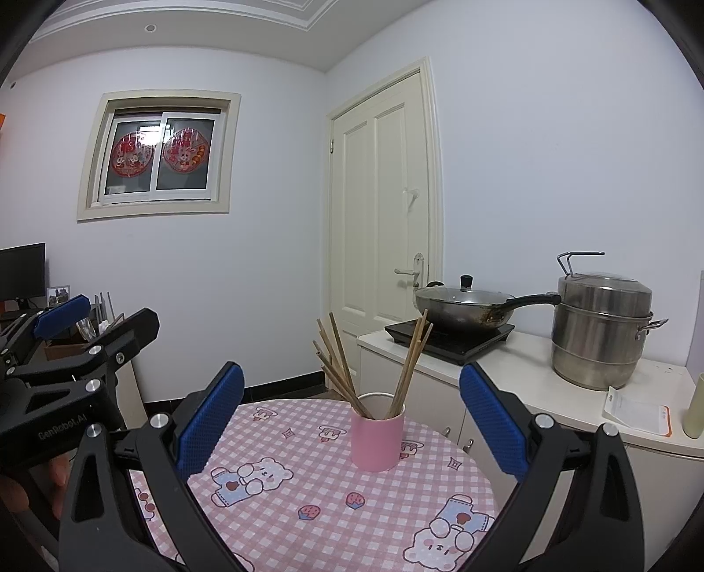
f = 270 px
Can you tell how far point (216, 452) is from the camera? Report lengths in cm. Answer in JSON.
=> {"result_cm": 36.3}
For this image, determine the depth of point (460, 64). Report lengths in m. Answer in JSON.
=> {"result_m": 0.861}
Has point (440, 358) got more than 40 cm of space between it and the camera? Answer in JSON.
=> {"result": true}
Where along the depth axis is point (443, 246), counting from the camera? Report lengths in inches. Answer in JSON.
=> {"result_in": 43.6}
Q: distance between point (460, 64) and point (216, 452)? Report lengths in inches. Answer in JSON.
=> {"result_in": 62.2}
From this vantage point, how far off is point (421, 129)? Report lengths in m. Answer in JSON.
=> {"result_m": 1.119}
